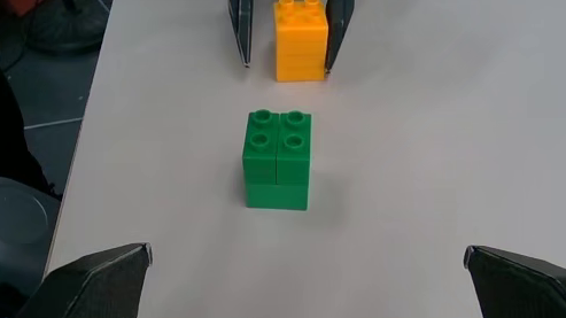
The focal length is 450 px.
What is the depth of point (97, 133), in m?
0.25
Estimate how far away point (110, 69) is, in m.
0.29
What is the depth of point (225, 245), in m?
0.21
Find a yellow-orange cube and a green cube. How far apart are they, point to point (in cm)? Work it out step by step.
Yellow-orange cube: pixel (301, 23), depth ≈ 25.1 cm
Green cube: pixel (293, 147), depth ≈ 19.2 cm
Difference across the image ≈ 7.9 cm
Depth difference = 25.1 − 19.2 = 5.9 cm
Distance = √(difference across the image² + depth difference²) = √(7.9² + 5.9²) = 9.9 cm
